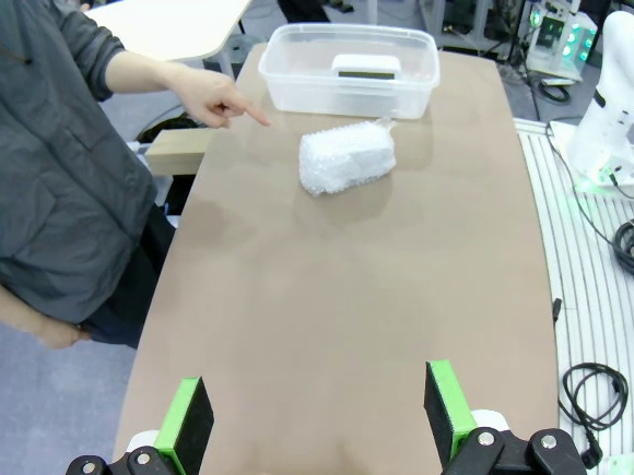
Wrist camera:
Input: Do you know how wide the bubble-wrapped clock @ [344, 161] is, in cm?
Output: 10 centimeters
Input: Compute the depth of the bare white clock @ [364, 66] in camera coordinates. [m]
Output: 0.70 meters
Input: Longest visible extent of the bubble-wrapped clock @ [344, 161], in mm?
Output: 152 millimeters
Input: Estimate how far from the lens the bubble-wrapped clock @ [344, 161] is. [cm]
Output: 58 centimeters
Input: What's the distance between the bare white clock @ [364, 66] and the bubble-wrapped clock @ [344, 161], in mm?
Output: 263 millimeters
